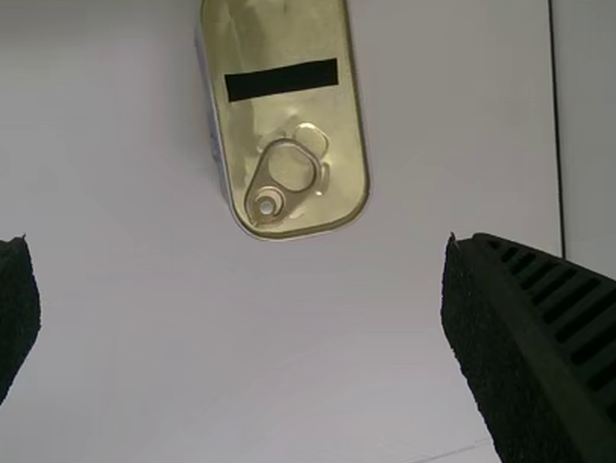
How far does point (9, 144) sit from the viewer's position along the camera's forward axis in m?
0.240

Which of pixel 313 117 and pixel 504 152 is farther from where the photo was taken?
pixel 504 152

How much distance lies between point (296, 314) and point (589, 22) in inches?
7.58

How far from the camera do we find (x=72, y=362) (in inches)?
10.23

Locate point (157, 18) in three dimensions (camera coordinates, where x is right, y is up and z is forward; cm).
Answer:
(-6.4, 9.0, 24.8)

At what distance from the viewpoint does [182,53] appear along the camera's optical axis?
0.253 metres

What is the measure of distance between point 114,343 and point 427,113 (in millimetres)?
180

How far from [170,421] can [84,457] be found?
41mm

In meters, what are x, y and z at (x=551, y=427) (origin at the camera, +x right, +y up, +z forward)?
(0.029, -0.023, 0.073)

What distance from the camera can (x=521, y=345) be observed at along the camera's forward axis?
8.3 centimetres

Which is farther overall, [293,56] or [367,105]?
[367,105]

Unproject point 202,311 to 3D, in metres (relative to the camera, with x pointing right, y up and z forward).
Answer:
(-0.048, -0.037, 0.272)

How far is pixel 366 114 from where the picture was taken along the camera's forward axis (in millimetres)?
278

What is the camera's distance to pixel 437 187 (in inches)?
11.55

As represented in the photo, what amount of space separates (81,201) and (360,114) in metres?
0.123

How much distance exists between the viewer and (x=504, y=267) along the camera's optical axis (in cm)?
10.2

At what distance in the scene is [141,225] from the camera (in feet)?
0.850

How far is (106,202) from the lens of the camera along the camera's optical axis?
25.4cm

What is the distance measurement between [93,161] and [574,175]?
232mm

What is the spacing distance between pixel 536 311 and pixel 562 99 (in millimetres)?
245

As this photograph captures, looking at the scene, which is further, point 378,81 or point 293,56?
point 378,81
